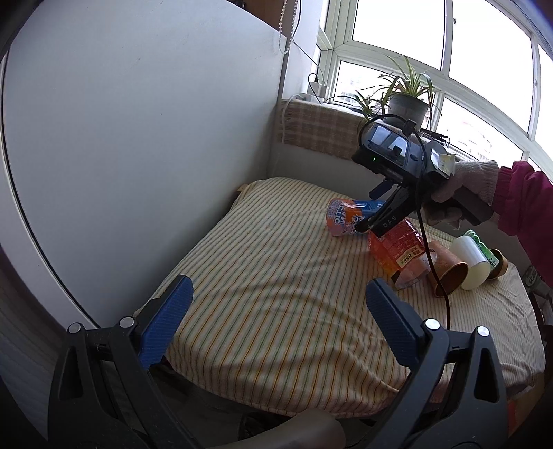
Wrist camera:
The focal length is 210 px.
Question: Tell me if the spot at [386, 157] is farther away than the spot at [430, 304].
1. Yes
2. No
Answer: 2

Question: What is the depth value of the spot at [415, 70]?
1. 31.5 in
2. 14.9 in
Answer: 1

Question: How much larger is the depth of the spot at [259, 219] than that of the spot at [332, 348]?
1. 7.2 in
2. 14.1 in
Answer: 1

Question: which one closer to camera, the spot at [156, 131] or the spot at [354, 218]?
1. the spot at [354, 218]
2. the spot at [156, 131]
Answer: 2

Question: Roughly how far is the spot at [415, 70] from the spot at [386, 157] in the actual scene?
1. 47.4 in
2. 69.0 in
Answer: 1

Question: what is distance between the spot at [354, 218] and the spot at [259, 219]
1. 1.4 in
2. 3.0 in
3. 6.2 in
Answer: 3

